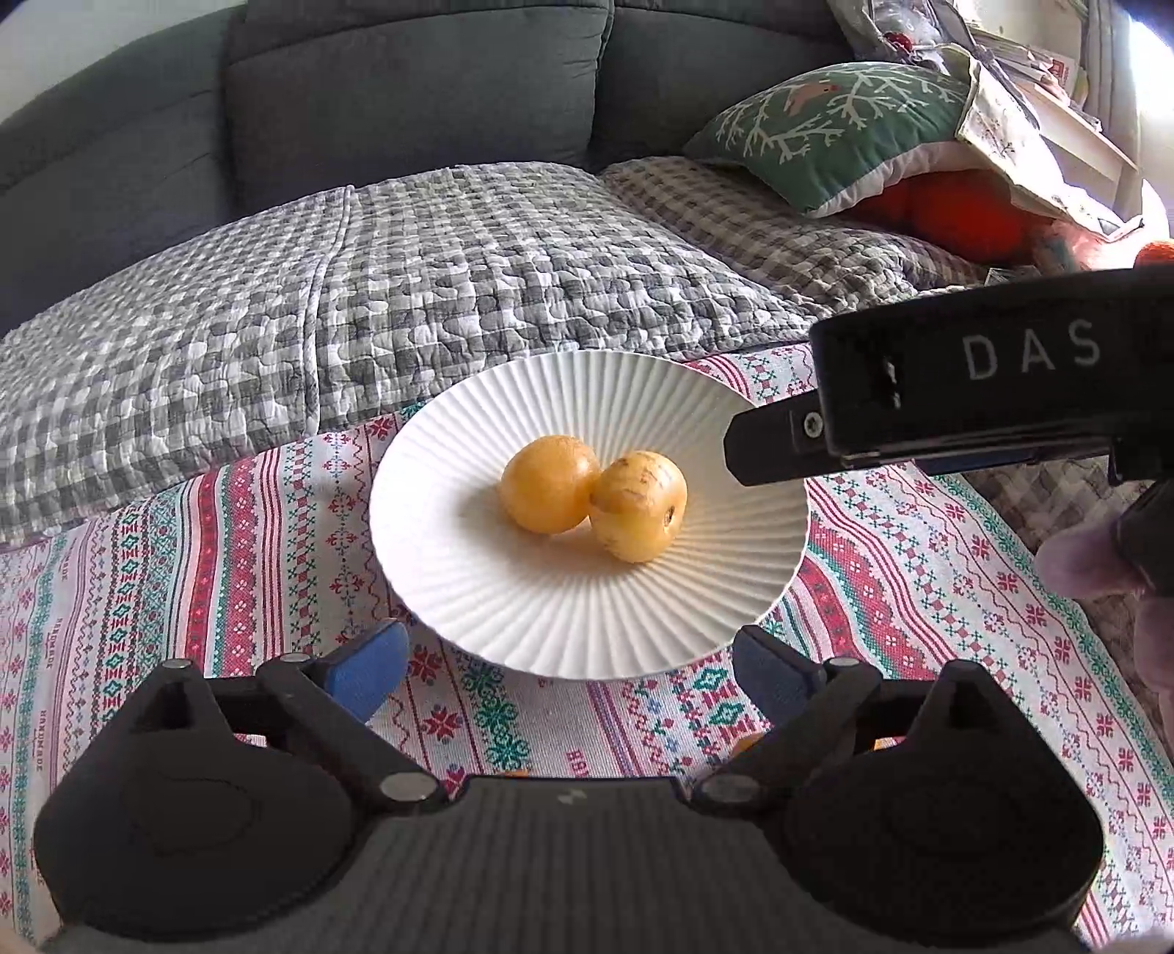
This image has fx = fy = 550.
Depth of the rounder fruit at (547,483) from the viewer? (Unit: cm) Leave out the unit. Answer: 25.6
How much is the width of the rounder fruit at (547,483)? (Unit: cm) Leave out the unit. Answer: 4.4
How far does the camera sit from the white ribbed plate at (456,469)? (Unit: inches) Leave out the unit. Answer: 11.5
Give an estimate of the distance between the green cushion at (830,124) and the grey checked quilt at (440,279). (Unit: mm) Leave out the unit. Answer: 418
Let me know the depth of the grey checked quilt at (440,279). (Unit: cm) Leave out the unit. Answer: 37.8
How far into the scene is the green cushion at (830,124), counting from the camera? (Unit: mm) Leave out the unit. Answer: 406
